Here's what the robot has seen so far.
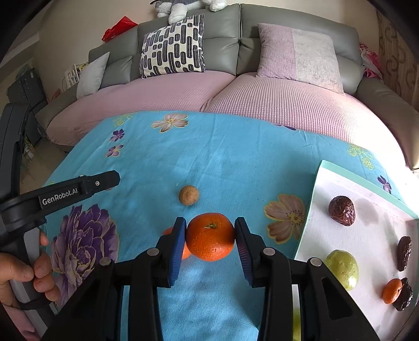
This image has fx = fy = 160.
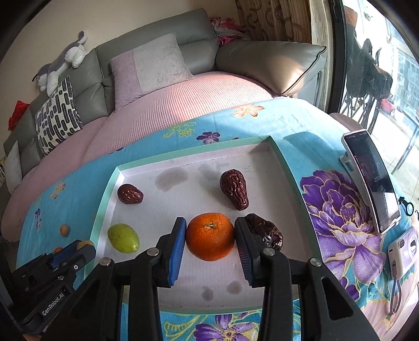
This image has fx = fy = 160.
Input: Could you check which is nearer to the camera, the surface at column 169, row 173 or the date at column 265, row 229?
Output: It's the date at column 265, row 229.
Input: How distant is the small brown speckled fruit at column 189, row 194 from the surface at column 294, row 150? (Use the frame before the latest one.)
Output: approx 19.5 cm
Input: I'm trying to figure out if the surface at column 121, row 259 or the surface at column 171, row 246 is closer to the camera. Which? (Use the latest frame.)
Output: the surface at column 171, row 246
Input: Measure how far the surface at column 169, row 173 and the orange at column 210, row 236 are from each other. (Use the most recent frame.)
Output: I get 19.2 cm.
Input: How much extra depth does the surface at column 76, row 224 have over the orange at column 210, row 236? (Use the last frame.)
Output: By about 14.3 cm.
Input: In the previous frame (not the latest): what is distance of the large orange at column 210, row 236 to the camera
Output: Approximately 10.4 cm.
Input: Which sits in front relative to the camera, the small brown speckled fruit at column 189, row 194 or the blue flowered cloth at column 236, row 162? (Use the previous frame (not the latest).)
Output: That's the small brown speckled fruit.
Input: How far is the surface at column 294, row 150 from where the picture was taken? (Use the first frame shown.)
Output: Around 24.9 cm.
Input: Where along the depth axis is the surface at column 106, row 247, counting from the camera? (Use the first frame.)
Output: 16.8 cm or so.
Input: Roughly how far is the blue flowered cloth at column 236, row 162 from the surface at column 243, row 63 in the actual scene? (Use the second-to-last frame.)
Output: Straight line: 76.9 cm.
